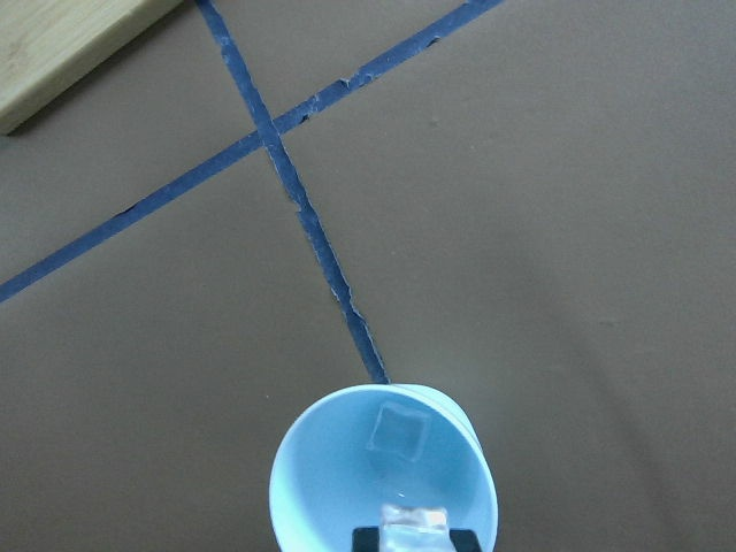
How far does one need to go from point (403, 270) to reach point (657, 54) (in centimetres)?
15.3

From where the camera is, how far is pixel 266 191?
0.932ft

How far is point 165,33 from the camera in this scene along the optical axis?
30.6 centimetres

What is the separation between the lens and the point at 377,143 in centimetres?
27.1

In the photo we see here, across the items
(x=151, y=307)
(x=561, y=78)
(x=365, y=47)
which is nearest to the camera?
(x=561, y=78)

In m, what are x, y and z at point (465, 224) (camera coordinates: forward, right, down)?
(0.257, 0.046, -0.024)

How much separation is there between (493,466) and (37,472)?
10.21 inches

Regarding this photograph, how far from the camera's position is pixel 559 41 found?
0.252 meters

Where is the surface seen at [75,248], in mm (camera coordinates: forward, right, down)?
(311, -172, -15)

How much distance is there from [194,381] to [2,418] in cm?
13.1

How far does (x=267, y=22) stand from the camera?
0.290 metres

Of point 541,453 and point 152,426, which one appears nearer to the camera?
point 541,453

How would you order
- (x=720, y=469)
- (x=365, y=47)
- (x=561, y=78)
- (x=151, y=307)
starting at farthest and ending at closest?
(x=151, y=307), (x=365, y=47), (x=561, y=78), (x=720, y=469)

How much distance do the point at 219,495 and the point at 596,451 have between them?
18.8 cm

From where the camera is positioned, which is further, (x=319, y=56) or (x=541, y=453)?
(x=319, y=56)

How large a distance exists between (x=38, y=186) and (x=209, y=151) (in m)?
0.116

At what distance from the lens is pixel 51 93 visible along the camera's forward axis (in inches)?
12.46

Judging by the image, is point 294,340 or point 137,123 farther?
point 137,123

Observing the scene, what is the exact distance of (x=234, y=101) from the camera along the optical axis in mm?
292

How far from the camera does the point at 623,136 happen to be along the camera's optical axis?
0.243 metres

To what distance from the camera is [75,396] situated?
0.305 metres

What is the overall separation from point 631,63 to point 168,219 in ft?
0.813

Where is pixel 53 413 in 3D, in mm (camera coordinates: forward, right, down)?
(308, -183, 81)
